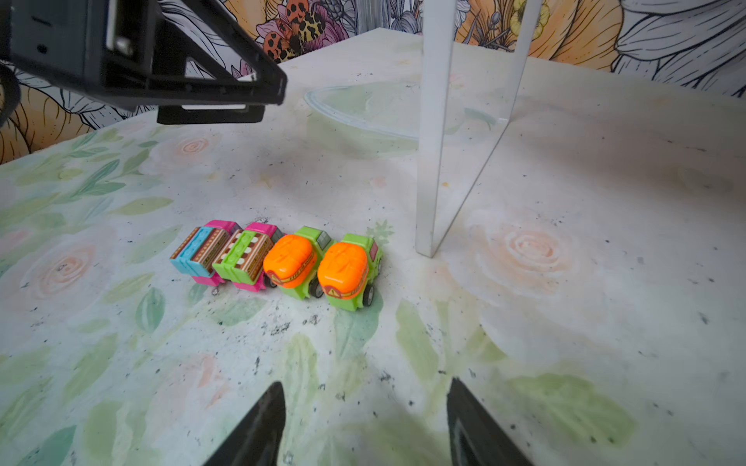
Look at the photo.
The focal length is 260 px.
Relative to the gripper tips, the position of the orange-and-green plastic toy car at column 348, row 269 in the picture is higher.
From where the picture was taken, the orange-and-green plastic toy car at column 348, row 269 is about 6 inches away.
